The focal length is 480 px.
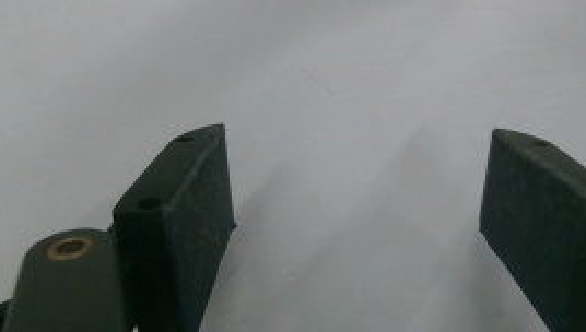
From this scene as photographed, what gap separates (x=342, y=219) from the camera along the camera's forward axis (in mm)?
118

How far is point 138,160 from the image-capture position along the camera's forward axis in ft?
0.419

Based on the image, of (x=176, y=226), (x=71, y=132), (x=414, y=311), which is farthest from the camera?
(x=71, y=132)

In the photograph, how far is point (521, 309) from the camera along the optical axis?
0.350ft

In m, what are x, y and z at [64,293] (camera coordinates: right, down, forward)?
(-0.029, 0.016, 0.062)

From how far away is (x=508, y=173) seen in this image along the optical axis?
9.0 cm

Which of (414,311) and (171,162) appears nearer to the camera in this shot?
(171,162)

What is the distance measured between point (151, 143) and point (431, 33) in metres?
0.090

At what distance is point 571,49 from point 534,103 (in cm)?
2.7

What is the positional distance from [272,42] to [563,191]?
0.097 meters

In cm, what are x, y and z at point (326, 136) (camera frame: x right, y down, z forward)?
(0.9, -0.8, 13.0)

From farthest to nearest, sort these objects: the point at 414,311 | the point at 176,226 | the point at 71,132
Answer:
the point at 71,132 → the point at 414,311 → the point at 176,226

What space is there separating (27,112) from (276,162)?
7.1 centimetres

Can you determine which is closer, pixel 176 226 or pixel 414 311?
pixel 176 226

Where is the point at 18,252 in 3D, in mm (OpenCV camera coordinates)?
(-65, 21, 117)

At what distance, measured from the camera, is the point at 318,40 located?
14.6 cm

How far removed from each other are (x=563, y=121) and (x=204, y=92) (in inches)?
4.04

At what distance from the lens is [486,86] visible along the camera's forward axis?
136 millimetres

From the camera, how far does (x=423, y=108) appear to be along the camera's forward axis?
0.438 ft

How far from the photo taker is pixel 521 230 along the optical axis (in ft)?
0.281

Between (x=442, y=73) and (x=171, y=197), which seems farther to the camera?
(x=442, y=73)

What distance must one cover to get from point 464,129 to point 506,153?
0.041 m

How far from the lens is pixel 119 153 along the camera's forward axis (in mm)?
129
